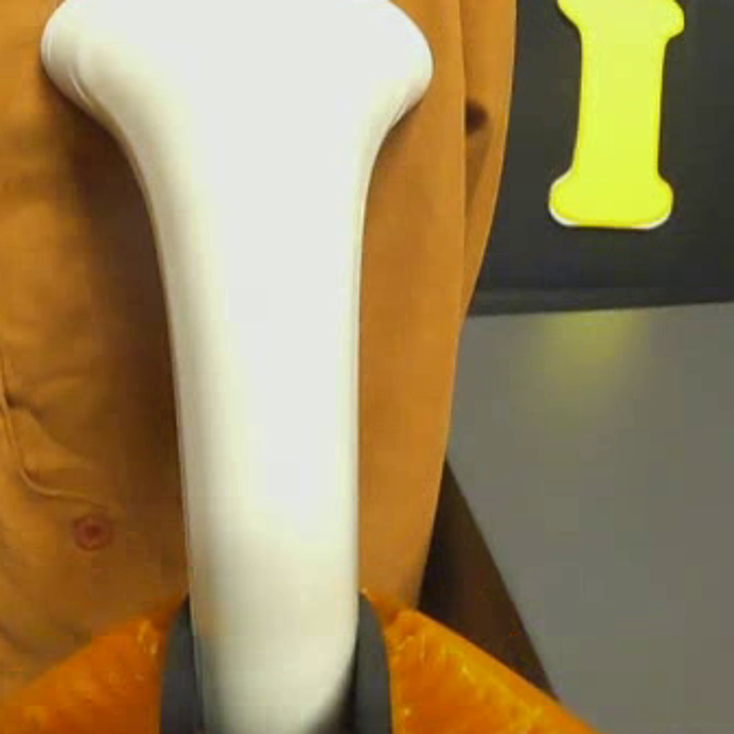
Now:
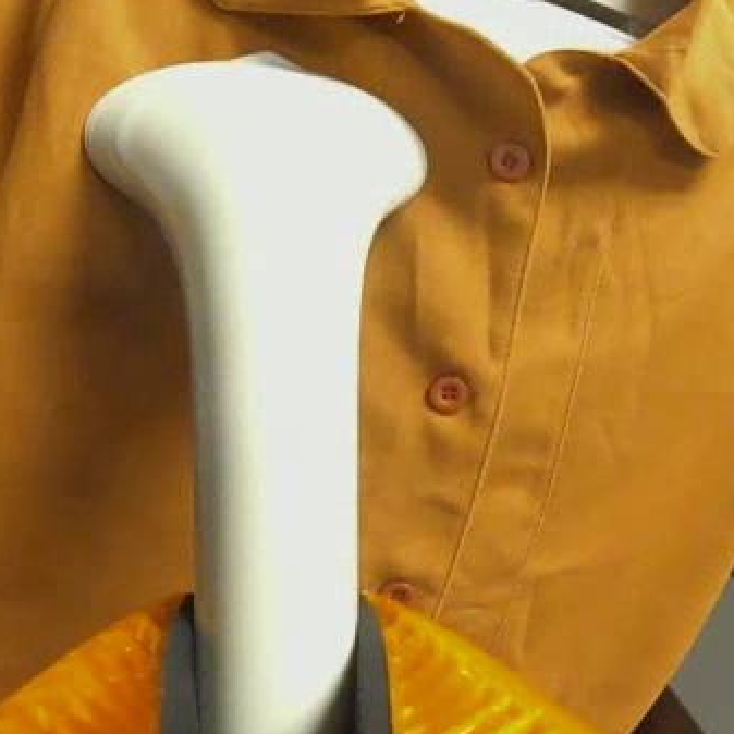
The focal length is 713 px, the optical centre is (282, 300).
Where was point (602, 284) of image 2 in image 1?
out of view
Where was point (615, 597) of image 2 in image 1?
hidden
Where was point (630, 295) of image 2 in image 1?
out of view
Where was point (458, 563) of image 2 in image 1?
[6, 308]
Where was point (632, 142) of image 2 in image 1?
out of view
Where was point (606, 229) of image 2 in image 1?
out of view
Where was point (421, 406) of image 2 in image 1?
out of view
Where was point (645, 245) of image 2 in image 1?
out of view
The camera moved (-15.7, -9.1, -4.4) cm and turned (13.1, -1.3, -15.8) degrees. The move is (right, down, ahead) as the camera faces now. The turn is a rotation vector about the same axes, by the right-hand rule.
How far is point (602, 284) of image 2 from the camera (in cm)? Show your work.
In image 1: out of view, so can't triangulate
Depth by eye ≈ 25.9 cm
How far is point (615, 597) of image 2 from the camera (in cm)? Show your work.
In image 1: hidden, so can't triangulate
Depth by eye ≈ 26.5 cm
